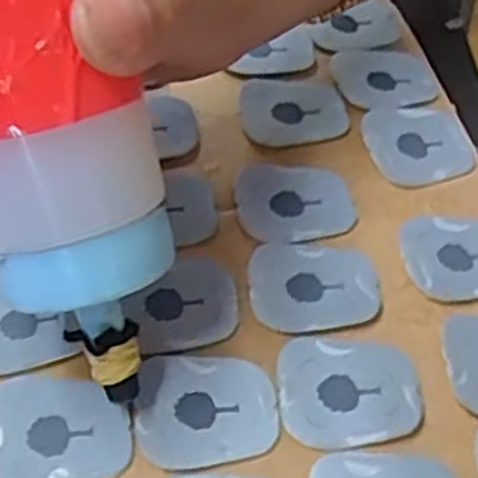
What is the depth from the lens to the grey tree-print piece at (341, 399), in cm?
24.2
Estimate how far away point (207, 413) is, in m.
0.235
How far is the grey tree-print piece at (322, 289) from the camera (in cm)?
26.5
